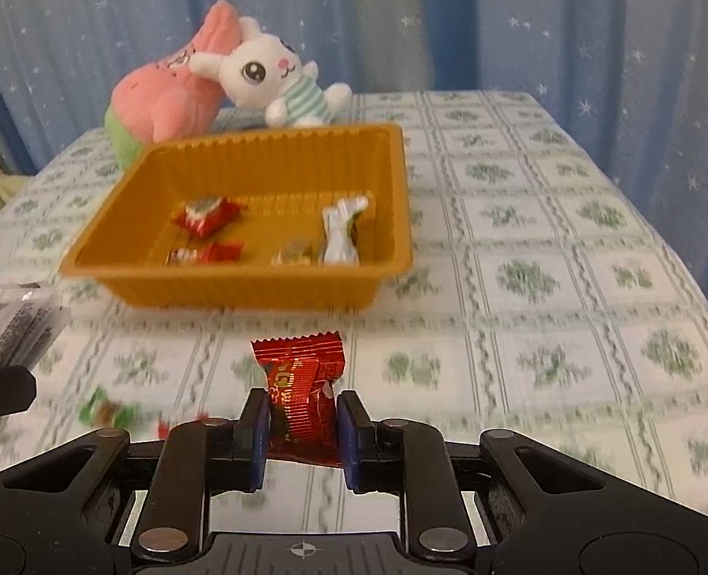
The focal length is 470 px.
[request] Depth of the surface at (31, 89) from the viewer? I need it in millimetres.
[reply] about 1026 mm
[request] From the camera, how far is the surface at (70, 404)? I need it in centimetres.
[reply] about 30.9 cm
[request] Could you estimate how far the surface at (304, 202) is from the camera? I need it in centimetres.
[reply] about 48.0 cm
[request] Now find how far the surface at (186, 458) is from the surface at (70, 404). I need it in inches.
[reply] about 11.9 in
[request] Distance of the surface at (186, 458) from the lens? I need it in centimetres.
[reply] about 7.7 cm
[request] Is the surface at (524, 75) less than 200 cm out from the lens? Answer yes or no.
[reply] yes
